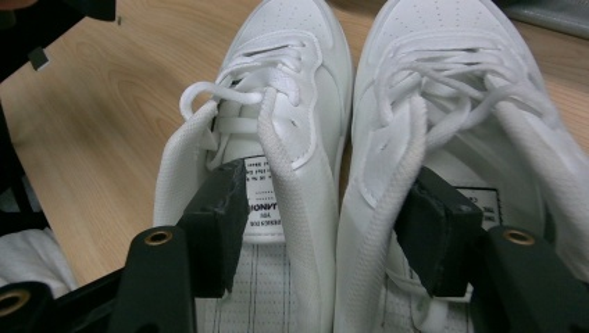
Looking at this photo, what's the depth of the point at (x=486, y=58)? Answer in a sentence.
It's about 12.0 cm away.
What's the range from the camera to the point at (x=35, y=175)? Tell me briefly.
Approximately 28.8 cm.
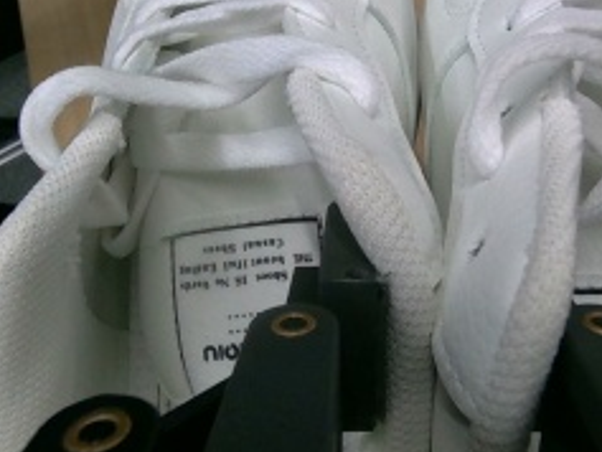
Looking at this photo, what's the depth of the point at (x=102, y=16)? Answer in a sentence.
It's about 38.1 cm away.
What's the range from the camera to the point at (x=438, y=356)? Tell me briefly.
Approximately 8.5 cm.
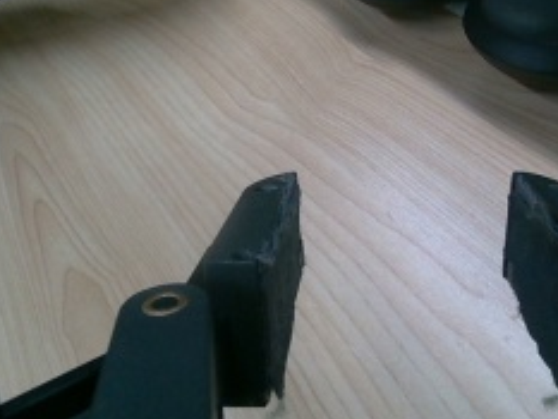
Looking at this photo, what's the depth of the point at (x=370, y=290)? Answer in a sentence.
It's about 20.2 cm away.
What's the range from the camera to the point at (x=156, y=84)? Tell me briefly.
Approximately 32.7 cm.
